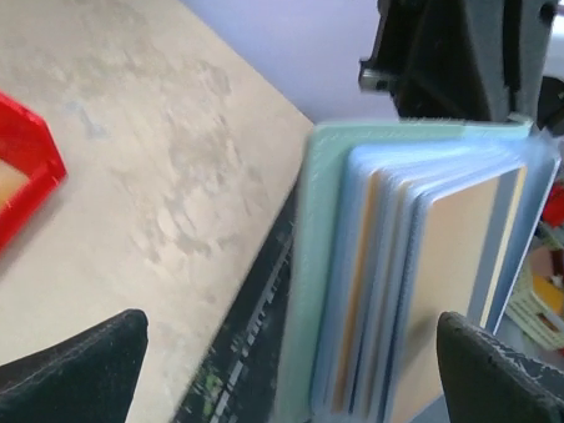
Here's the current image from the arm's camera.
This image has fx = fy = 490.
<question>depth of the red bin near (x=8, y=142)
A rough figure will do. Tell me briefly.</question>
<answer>In camera coordinates, the red bin near (x=8, y=142) has a depth of 0.49 m.</answer>
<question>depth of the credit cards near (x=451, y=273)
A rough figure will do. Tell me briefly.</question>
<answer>In camera coordinates, the credit cards near (x=451, y=273) has a depth of 0.14 m.</answer>
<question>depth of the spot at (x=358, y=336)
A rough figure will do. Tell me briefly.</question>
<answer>In camera coordinates, the spot at (x=358, y=336) has a depth of 0.14 m.</answer>
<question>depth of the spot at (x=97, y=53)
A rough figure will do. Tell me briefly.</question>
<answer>In camera coordinates, the spot at (x=97, y=53) has a depth of 0.67 m.</answer>
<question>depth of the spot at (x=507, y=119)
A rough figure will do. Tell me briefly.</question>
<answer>In camera coordinates, the spot at (x=507, y=119) has a depth of 0.18 m.</answer>
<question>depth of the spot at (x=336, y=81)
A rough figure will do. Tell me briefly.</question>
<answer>In camera coordinates, the spot at (x=336, y=81) has a depth of 0.89 m.</answer>
